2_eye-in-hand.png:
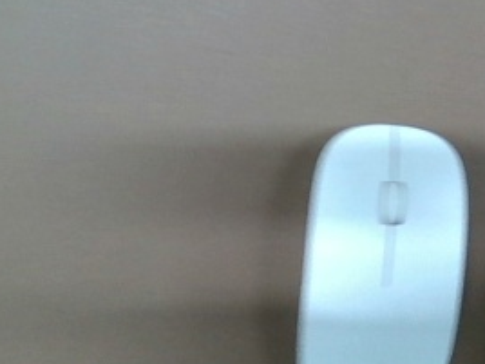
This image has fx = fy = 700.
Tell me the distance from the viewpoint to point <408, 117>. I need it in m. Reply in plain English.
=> The image puts point <408, 117> at a depth of 0.266 m.
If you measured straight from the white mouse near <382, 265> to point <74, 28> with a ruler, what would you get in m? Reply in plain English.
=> The real-world distance between the white mouse near <382, 265> and point <74, 28> is approximately 0.143 m.
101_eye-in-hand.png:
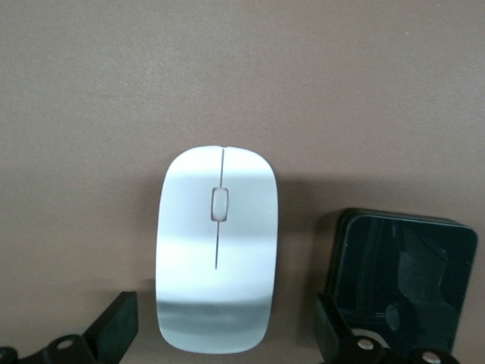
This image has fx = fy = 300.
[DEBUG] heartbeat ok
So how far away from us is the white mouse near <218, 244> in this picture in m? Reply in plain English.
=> The camera sees the white mouse near <218, 244> at a depth of 0.145 m.
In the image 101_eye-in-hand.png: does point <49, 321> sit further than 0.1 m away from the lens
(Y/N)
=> Y
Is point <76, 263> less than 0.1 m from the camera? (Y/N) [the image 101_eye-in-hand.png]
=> N
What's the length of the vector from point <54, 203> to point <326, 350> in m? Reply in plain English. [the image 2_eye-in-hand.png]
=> The vector from point <54, 203> to point <326, 350> has a length of 0.117 m.
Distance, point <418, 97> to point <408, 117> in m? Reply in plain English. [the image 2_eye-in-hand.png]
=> The real-world distance between point <418, 97> and point <408, 117> is approximately 0.009 m.
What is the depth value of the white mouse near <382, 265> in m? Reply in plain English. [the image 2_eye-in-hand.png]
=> Relative to the camera, the white mouse near <382, 265> sits at a depth of 0.261 m.
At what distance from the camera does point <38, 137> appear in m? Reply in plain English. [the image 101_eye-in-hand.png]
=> Point <38, 137> sits 0.152 m from the camera.
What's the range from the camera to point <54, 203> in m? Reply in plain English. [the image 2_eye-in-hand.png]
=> Point <54, 203> sits 0.278 m from the camera.
